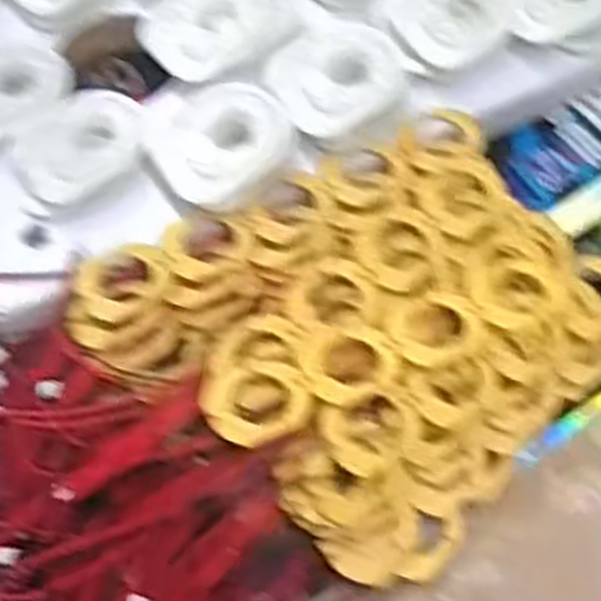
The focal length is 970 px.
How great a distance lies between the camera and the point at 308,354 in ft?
1.25

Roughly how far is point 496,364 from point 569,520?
66 mm

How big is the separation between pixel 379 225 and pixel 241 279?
0.06 m

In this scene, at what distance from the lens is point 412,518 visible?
38.0 cm

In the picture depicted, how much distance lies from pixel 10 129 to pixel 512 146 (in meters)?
0.24

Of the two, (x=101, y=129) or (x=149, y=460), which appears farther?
(x=101, y=129)

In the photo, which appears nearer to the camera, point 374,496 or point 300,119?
point 374,496

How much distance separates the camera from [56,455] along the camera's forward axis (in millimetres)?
389

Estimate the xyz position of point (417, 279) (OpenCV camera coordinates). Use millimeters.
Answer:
(48, -9, 407)

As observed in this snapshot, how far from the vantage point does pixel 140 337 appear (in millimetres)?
389

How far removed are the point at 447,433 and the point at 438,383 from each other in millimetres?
19

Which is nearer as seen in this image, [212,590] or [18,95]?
[212,590]

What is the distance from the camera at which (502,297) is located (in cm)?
40.4

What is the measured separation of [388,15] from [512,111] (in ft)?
0.25

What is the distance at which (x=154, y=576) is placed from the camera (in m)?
0.36

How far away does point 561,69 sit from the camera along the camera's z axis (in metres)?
0.47

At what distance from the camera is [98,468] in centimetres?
37.6

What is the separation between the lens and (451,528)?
0.38 meters

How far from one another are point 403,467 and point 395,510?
16 mm

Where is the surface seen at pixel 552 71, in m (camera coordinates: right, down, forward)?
(0.120, -0.110, 0.464)

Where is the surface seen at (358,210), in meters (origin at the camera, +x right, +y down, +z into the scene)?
(0.025, -0.039, 0.420)
